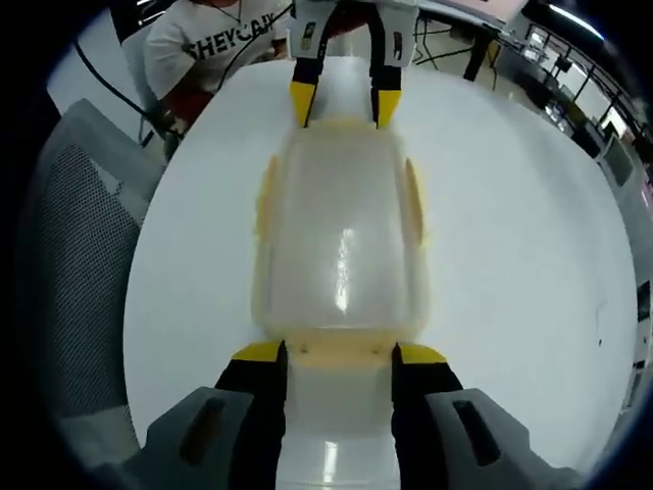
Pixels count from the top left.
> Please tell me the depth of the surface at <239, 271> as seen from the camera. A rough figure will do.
Around 6 inches
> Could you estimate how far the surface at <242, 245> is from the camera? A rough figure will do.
Around 6 inches
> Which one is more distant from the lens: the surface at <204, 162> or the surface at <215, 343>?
The surface at <204, 162>
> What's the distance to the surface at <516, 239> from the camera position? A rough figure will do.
Around 6 inches
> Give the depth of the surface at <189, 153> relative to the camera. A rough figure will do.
Around 7 inches
